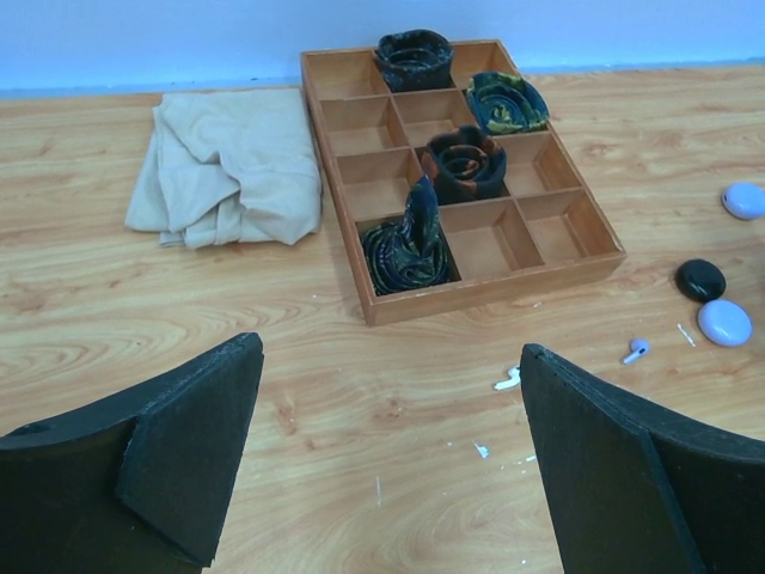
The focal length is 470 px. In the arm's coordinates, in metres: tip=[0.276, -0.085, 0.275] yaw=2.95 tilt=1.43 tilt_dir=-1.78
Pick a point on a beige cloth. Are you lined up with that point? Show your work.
Beige cloth: at (230, 172)
Going straight down, the gripper lands at: (359, 486)
Offset right in the image: about -0.133 m
Offset up in the image: about 0.245 m
Image right, in the arm's axes = (cos(yaw), sin(yaw)) = (cos(2.95), sin(2.95)) = (-0.982, 0.190)
Image up, in the arm's axes = (-sin(yaw), cos(yaw)) = (-0.190, -0.982)
Move = offset right * image right + offset up * image up = -0.133 * (-0.982, 0.190) + 0.245 * (-0.190, -0.982) = (0.084, -0.266) m
New position = tip + move = (0.276, -0.085) + (0.084, -0.266) = (0.360, -0.351) m
Length of the move = sqrt(0.084^2 + (-0.266)^2) = 0.279 m
Lined up (within 0.02 m)? 0.279 >= 0.02, so no
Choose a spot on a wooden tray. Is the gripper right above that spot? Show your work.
Wooden tray: at (495, 233)
Going straight down, the gripper lands at: (359, 486)
Offset right in the image: about 0.132 m
Offset up in the image: about 0.258 m
Image right, in the arm's axes = (cos(yaw), sin(yaw)) = (cos(2.95), sin(2.95)) = (-0.982, 0.190)
Image up, in the arm's axes = (-sin(yaw), cos(yaw)) = (-0.190, -0.982)
Move = offset right * image right + offset up * image up = 0.132 * (-0.982, 0.190) + 0.258 * (-0.190, -0.982) = (-0.179, -0.228) m
New position = tip + move = (0.276, -0.085) + (-0.179, -0.228) = (0.097, -0.313) m
Length of the move = sqrt((-0.179)^2 + (-0.228)^2) = 0.290 m
Lined up (within 0.02 m)? 0.290 >= 0.02, so no
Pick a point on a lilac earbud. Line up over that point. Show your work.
Lilac earbud: at (638, 346)
Going straight down, the gripper lands at: (359, 486)
Offset right in the image: about 0.263 m
Offset up in the image: about 0.132 m
Image right, in the arm's axes = (cos(yaw), sin(yaw)) = (cos(2.95), sin(2.95)) = (-0.982, 0.190)
Image up, in the arm's axes = (-sin(yaw), cos(yaw)) = (-0.190, -0.982)
Move = offset right * image right + offset up * image up = 0.263 * (-0.982, 0.190) + 0.132 * (-0.190, -0.982) = (-0.283, -0.080) m
New position = tip + move = (0.276, -0.085) + (-0.283, -0.080) = (-0.007, -0.165) m
Length of the move = sqrt((-0.283)^2 + (-0.080)^2) = 0.294 m
Lined up to begin with (within 0.02 m)? 0.294 >= 0.02, so no
